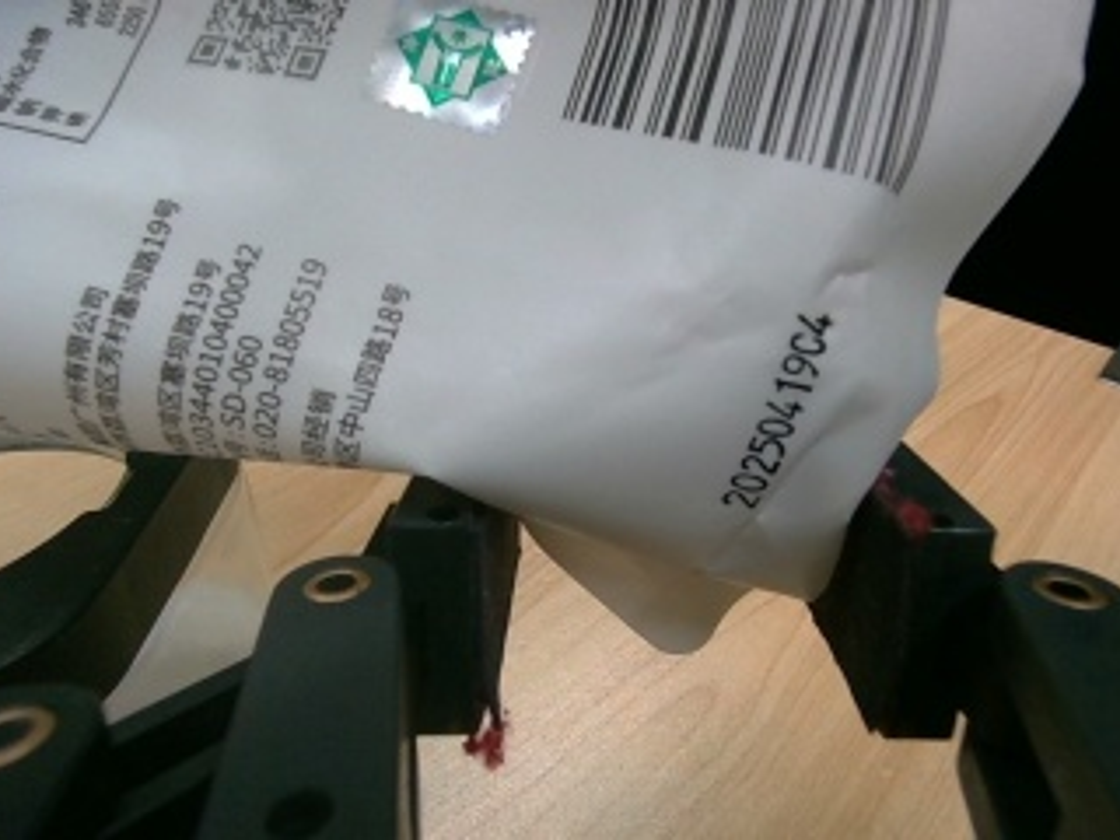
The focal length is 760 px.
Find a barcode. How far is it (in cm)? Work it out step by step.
Position in the image: (267, 36)
Opposite edges: (197, 40), (330, 40)
Size in pixels = 330 − 197 = 133 px
Actual size ≈ 1.1 cm
Depth = focal length × actual size ÷ size in pixels = 760 × 1.1 ÷ 133 = 6.3 cm
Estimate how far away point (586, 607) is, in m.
0.200
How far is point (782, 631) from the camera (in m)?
0.195
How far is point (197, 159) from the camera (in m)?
0.064
